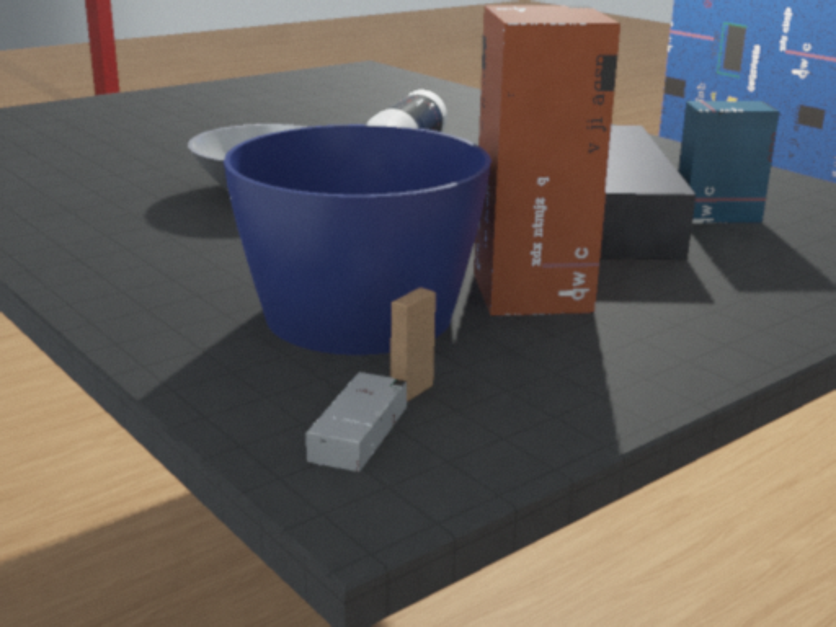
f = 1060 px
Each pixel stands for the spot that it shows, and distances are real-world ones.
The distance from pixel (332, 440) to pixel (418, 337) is 0.094 m.
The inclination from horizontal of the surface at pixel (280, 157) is 82 deg.
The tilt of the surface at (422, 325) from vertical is 0 deg.
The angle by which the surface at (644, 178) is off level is 0 deg.
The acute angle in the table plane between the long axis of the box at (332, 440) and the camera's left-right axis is 71 deg.
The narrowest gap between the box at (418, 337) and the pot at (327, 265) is 0.028 m.
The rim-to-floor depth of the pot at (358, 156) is 0.109 m.
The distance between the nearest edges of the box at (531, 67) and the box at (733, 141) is 0.168 m.
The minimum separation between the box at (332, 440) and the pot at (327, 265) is 0.054 m.
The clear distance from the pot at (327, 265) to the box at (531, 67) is 0.005 m.
